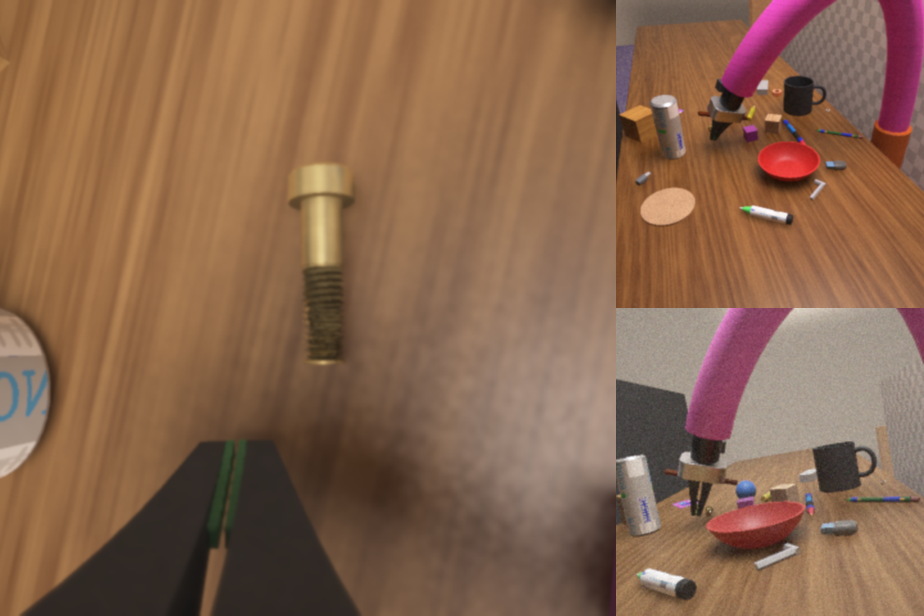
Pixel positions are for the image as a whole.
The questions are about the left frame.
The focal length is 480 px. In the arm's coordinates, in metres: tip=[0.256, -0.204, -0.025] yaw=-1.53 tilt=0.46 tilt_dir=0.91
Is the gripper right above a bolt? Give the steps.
Bolt: pixel (323, 252)
Going straight down, the gripper lands at: (260, 437)
Error right in the image ≈ 0.022 m
Error up in the image ≈ 0.043 m
Image right, in the arm's axes = (cos(yaw), sin(yaw)) = (cos(-1.53), sin(-1.53)) = (0.041, -0.999)
Image up, in the arm's axes = (-sin(yaw), cos(yaw)) = (0.999, 0.041)
Move = error right × image right + error up × image up = 0.022 × (0.041, -0.999) + 0.043 × (0.999, 0.041) = (0.044, -0.020) m
New position = tip + move = (0.256, -0.204) + (0.044, -0.020) = (0.300, -0.224) m
Length of the move = √(0.044² + (-0.020)²) = 0.048 m
Lined up (within 0.02 m)? 0.048 ≥ 0.02, so no
